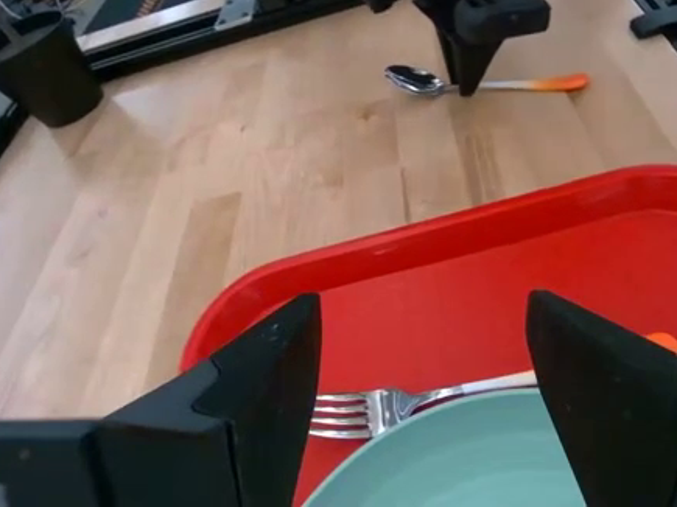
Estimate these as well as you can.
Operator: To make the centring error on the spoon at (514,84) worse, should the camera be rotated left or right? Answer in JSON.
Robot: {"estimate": "left"}
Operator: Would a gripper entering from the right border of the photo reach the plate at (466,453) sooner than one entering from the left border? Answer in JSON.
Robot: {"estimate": "yes"}
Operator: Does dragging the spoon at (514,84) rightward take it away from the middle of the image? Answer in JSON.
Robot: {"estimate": "yes"}
